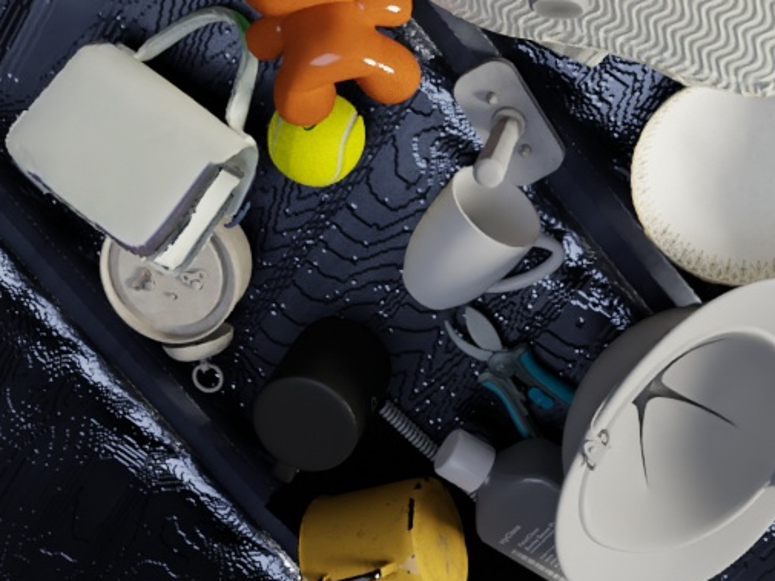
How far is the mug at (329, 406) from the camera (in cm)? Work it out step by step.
Endpoints: (374, 331), (278, 470)
Real span ≈ 12.4 cm
Apparent span = √((374 - 278)² + (470 - 331)²) = 169 px
Focal length ≈ 1410 px
Distance from the camera = focal length × real span / apparent span = 1410 × 12.4 / 169 = 103.5 cm
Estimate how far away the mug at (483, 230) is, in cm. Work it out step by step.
Endpoints: (406, 291), (531, 203)
Real span ≈ 10.6 cm
Apparent span = √((531 - 406)² + (291 - 203)²) = 153 px
Distance from the camera = focal length × real span / apparent span = 1410 × 10.6 / 153 = 97.7 cm
